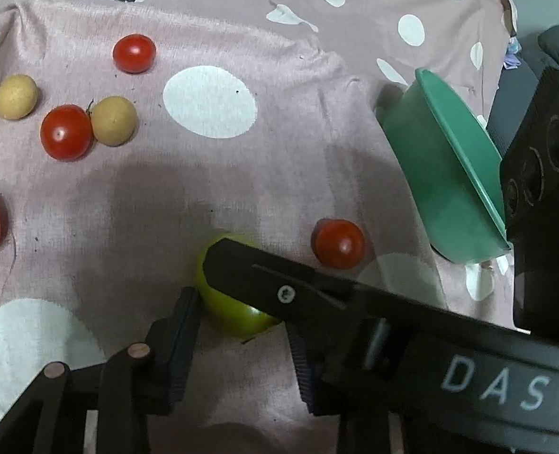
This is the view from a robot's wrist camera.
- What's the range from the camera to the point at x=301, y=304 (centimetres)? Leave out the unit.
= 7.4
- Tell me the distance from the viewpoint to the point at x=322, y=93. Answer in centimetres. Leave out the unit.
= 21.3
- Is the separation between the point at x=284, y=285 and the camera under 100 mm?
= Yes
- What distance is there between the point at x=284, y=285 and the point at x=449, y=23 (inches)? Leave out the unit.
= 26.4
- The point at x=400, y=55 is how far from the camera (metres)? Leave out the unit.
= 0.442
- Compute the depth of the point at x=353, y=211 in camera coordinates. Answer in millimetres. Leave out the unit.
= 188
